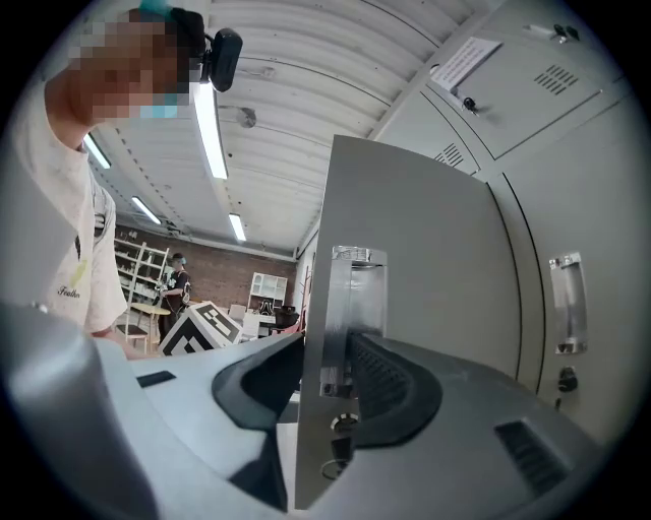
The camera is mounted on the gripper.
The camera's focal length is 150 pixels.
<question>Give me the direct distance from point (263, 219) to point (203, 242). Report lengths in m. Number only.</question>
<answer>2.43</answer>
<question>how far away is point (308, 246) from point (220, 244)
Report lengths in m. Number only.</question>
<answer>2.71</answer>
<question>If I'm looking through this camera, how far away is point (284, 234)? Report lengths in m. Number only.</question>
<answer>3.87</answer>
